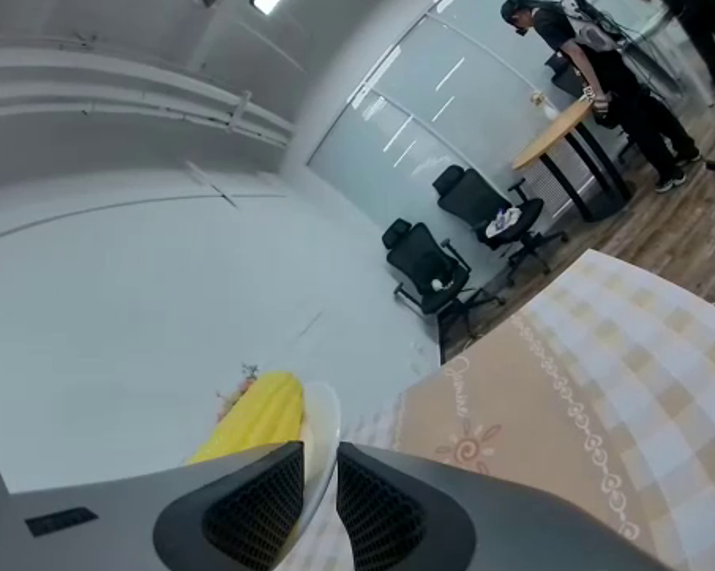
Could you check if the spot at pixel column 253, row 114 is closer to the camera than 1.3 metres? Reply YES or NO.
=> NO.
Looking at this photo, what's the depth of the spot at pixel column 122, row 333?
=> 0.52 metres.
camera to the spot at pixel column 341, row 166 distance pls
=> 2.59 metres.
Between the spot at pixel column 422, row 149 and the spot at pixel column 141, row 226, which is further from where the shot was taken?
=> The spot at pixel column 422, row 149.
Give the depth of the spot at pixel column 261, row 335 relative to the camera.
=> 0.90 metres.
